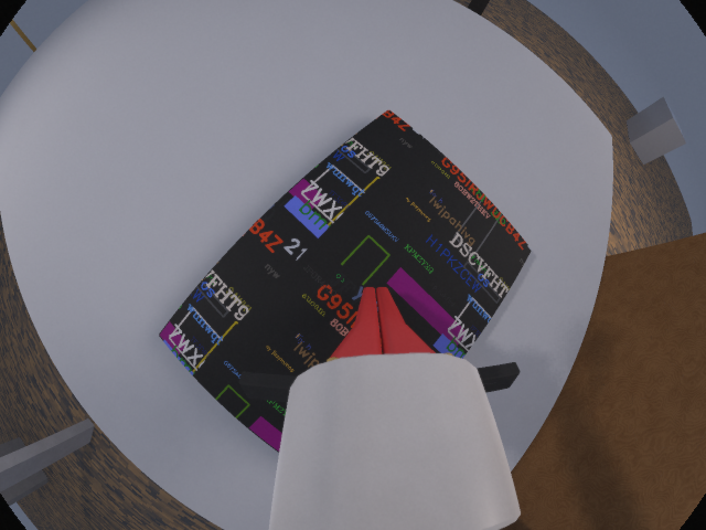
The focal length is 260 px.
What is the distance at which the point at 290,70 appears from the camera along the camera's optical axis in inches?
7.04

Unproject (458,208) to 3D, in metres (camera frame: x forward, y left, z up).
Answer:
(0.162, -0.070, 0.038)

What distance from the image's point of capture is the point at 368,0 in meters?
0.211

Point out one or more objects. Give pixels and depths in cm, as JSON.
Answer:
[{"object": "book", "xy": [340, 250], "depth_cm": 14.9}]

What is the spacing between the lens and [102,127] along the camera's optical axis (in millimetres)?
151

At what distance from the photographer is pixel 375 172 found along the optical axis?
15.8cm

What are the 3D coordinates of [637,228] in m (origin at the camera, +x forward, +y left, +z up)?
(1.145, -2.206, 0.287)

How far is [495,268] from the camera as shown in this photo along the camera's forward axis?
0.524 feet

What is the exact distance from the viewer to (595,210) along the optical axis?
0.204 meters

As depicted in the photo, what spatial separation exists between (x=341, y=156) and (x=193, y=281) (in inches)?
4.93

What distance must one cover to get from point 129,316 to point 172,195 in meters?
0.093

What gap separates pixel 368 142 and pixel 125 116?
24.1 centimetres

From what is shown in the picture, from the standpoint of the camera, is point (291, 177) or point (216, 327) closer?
point (216, 327)

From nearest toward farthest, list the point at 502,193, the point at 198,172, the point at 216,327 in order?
1. the point at 216,327
2. the point at 198,172
3. the point at 502,193

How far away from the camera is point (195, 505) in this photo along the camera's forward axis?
4.71 inches

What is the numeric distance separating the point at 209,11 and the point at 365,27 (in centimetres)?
21.2

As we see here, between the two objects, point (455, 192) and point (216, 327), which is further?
point (455, 192)

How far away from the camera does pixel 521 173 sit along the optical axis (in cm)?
19.1
